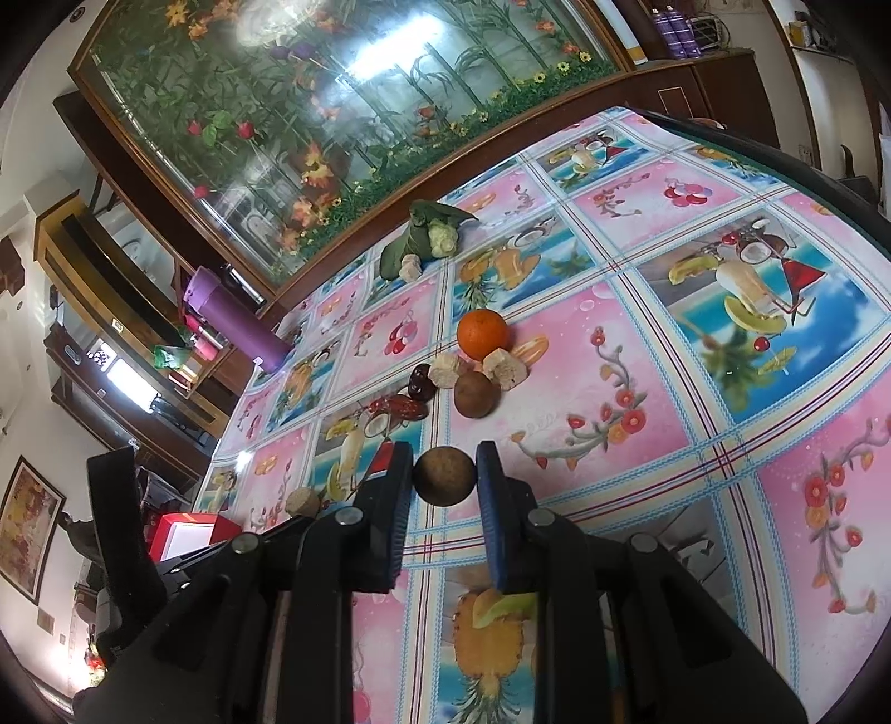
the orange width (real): 3.2 cm
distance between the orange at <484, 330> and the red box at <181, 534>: 50.9 cm
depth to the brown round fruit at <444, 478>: 11.2 cm
